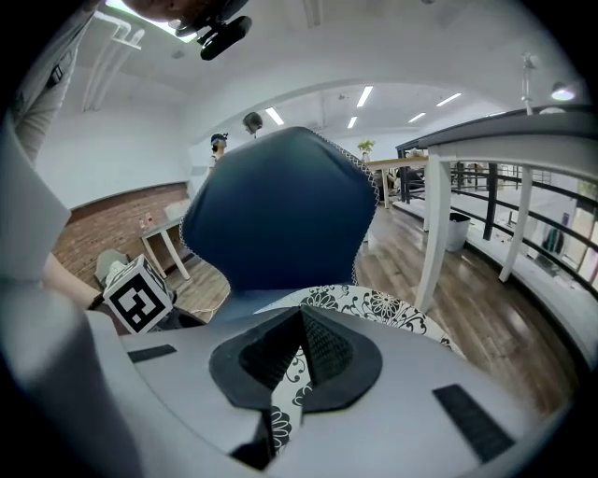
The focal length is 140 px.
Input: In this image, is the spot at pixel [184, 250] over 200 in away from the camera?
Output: no
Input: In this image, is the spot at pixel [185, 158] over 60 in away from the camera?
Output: yes
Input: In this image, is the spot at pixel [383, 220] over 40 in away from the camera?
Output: yes
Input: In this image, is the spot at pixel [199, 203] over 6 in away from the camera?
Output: yes
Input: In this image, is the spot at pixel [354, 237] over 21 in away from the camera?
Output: no
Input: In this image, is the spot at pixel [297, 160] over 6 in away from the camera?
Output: yes
